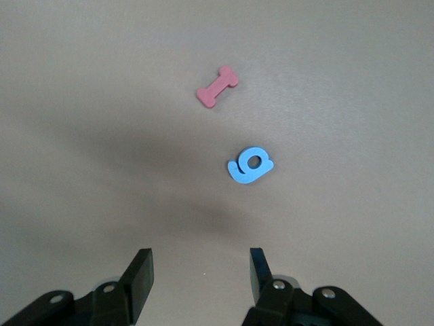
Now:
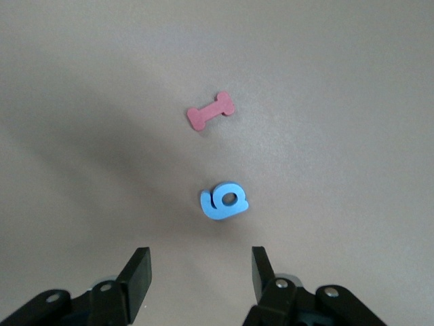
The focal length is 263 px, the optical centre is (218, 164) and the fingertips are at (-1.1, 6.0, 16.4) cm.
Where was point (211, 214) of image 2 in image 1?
[241, 179]
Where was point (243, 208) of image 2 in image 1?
[269, 168]
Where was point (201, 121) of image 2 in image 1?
[211, 98]
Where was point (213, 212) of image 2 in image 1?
[243, 177]
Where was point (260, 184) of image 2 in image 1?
[280, 142]
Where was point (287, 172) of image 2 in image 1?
[303, 124]
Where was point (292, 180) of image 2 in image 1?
[310, 131]
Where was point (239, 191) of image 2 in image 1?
[262, 152]
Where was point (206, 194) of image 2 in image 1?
[232, 163]
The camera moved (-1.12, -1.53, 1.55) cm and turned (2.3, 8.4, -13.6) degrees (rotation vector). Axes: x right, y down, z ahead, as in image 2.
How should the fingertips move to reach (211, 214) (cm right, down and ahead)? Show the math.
In image 1: (241, 179)
Lens distortion: small
Corrected for the turn = (241, 179) rotated by (-2.3, -8.4, 13.6) degrees = (197, 190)
Parallax in y = 190 − 214 = -24 px
Pixels from centre = 190 − 164 = 26 px
Depth = (focal length × move down − pixels from centre × move ahead) / parallax = (263 × (-1.53) − 26 × 1.55) / (-24) = (-402.39 − 40.3) / (-24) = -442.69 / (-24) = 18.4 cm
Right of the camera = (x − centre x) × depth / focal length = (211 − 218) × 18.4 / 263 = -0.5 cm
Down from the camera = (y − centre y) × depth / focal length = (214 − 164) × 18.4 / 263 = 3.5 cm
From the fingertips = (right, down, depth) − fingertips = (-0.5, 3.5, 18.4) − (-1.1, 6.0, 16.4) = (0.6, -2.5, 2.0) cm
Would closing now pinch that exact spot? no
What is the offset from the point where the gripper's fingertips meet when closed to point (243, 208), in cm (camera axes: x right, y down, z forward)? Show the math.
In image 1: (269, 168)
Lens distortion: small
Corrected for the turn = (269, 168) rotated by (-2.3, -8.4, 13.6) degrees = (227, 186)
Parallax in y = 186 − 208 = -22 px
Pixels from centre = 186 − 164 = 22 px
Depth = (focal length × move down − pixels from centre × move ahead) / parallax = (263 × (-1.53) − 22 × 1.55) / (-22) = (-402.39 − 34.1) / (-22) = -436.49 / (-22) = 19.8 cm
Right of the camera = (x − centre x) × depth / focal length = (243 − 218) × 19.8 / 263 = 1.9 cm
Down from the camera = (y − centre y) × depth / focal length = (208 − 164) × 19.8 / 263 = 3.3 cm
From the fingertips = (right, down, depth) − fingertips = (1.9, 3.3, 19.8) − (-1.1, 6.0, 16.4) = (3.0, -2.7, 3.4) cm
Would closing now pinch that exact spot? no
